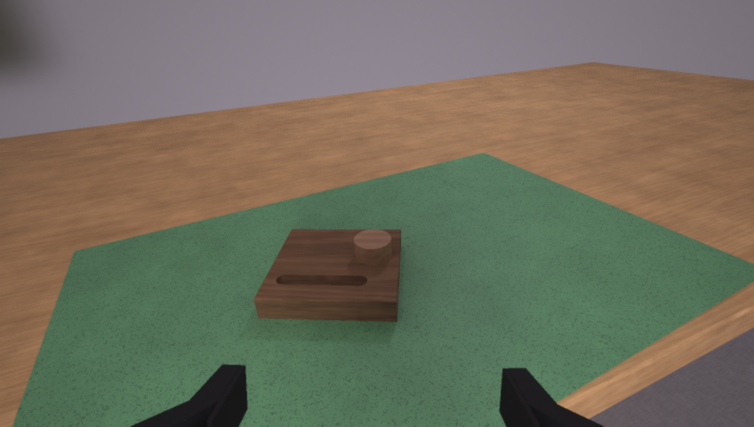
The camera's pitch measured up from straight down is 62 degrees.
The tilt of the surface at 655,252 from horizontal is 0 degrees.
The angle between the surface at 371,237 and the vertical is 90 degrees.
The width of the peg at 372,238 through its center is 0.03 m.
